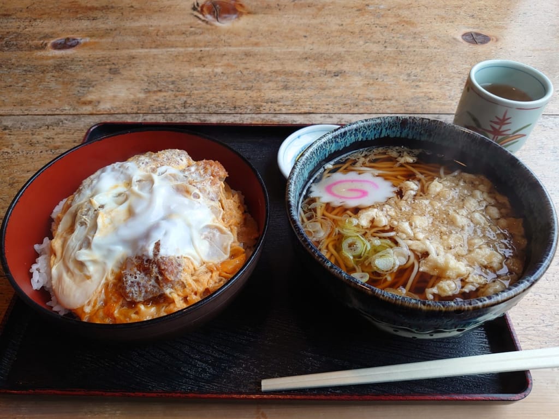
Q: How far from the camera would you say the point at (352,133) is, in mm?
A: Approximately 409 mm.
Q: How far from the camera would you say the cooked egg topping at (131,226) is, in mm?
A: Approximately 383 mm.
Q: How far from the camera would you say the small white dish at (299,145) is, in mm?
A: Approximately 500 mm.
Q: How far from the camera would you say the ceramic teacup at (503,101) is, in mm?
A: Approximately 460 mm.
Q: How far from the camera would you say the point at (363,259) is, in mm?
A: Approximately 376 mm.
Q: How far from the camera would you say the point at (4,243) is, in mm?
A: Approximately 379 mm.
